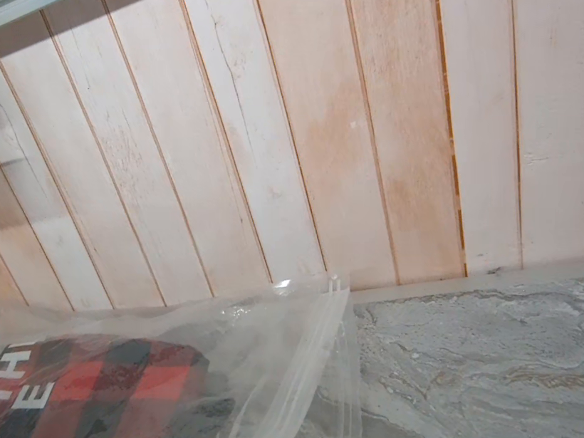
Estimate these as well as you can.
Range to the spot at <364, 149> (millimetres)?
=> 491
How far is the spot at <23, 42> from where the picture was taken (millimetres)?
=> 451
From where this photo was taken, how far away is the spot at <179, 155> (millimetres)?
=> 509
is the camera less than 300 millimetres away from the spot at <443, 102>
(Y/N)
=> N
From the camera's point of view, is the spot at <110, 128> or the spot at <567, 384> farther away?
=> spot at <110, 128>
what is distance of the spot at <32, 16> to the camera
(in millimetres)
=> 439
